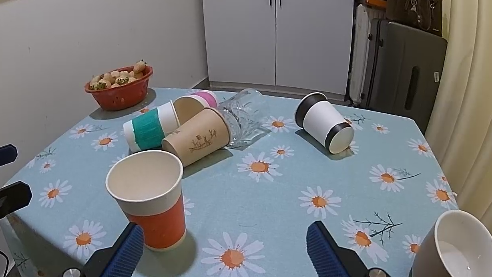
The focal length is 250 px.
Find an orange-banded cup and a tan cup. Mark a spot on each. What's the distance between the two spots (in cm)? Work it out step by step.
Orange-banded cup: pixel (145, 182), depth ≈ 24.3 cm
Tan cup: pixel (205, 133), depth ≈ 34.7 cm
Gap in the image plane ≈ 8.2 cm
Depth gap = 34.7 − 24.3 = 10.4 cm
Total distance = √(gap in the image plane² + depth gap²) = √(8.2² + 10.4²) = 13.2 cm
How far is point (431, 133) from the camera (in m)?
0.874
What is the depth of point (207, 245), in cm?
25.5
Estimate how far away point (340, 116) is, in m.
0.356
